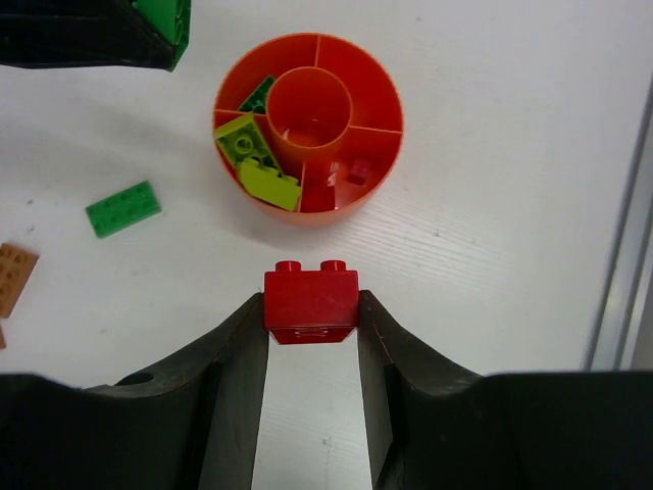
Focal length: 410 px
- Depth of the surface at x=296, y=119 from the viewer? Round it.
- That's 35 cm.
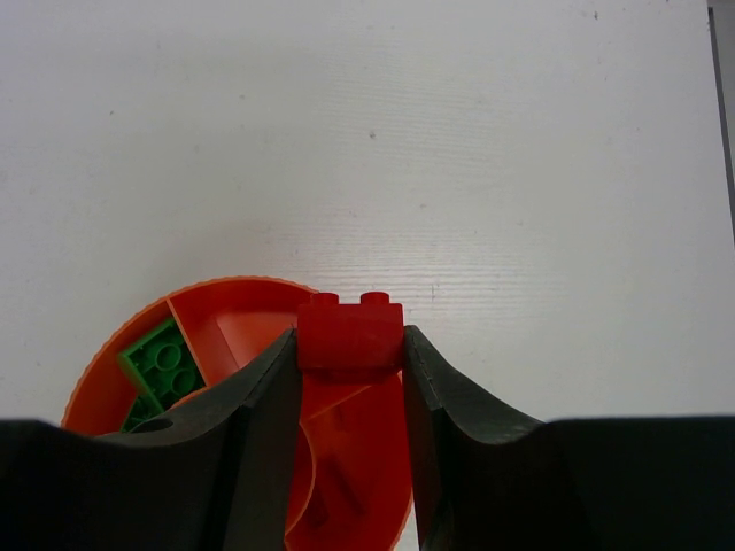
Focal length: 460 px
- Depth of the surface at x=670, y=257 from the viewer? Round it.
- That's 32 cm.
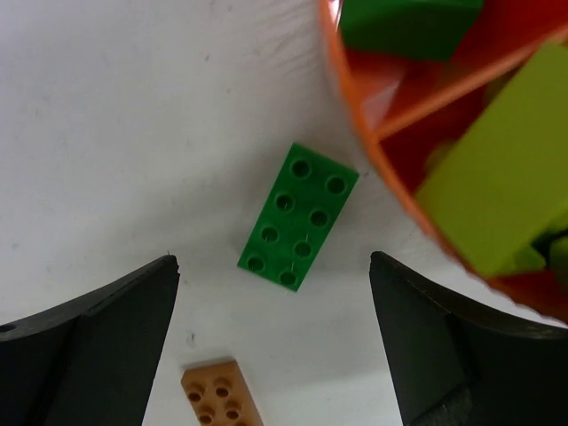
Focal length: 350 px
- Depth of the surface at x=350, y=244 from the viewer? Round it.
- That's 17 cm.
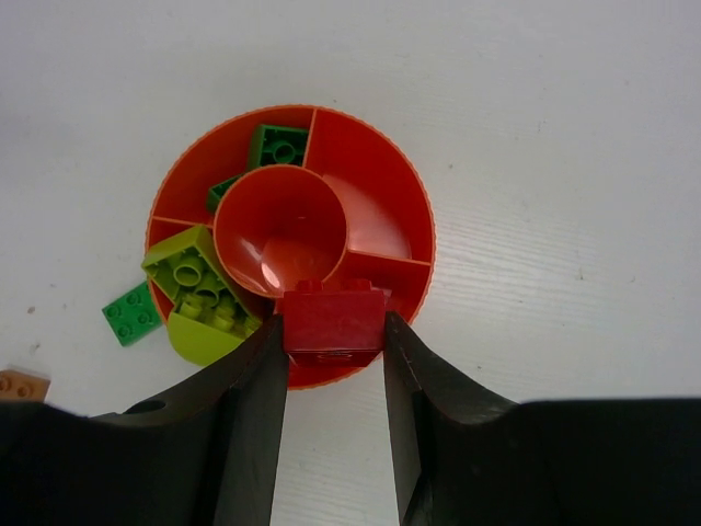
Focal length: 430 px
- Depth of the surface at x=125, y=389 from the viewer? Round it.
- That's 30 cm.
